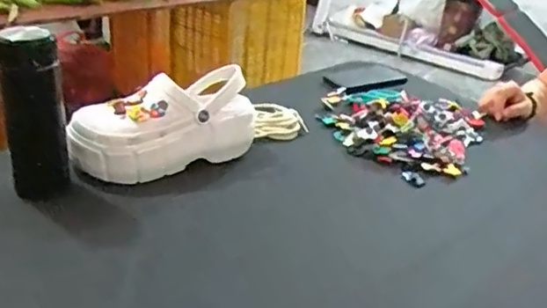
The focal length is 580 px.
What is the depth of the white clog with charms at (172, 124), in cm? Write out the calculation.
Edges: (68, 149), (251, 102)
Real size ≈ 25.2 cm
Apparent size = √((251 − 68)² + (149 − 102)²) = 189 px
Distance = focal length × real size / apparent size = 580 × 25.2 / 189 = 77.3 cm
